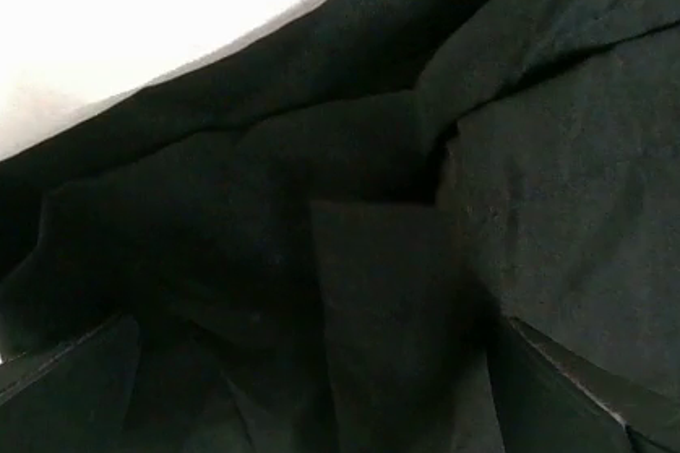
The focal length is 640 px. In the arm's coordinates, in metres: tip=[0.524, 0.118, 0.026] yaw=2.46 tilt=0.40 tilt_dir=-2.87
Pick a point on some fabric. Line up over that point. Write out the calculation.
Fabric: at (573, 120)
Spot straight below the gripper: (308, 329)
Gap right in the picture ≈ 0.058 m
Gap up in the picture ≈ 0.046 m
Picture right, in the arm's axes = (cos(yaw), sin(yaw)) = (cos(2.46), sin(2.46)) = (-0.777, 0.630)
Picture up, in the arm's axes = (-sin(yaw), cos(yaw)) = (-0.630, -0.777)
Move = gap right × picture right + gap up × picture up = 0.058 × (-0.777, 0.630) + 0.046 × (-0.630, -0.777) = (-0.074, 0.001) m
New position = tip + move = (0.524, 0.118) + (-0.074, 0.001) = (0.450, 0.119) m
Length of the move = √((-0.074)² + 0.001²) = 0.074 m
Lined up before the move (within 0.02 m)? 0.074 ≥ 0.02, so no
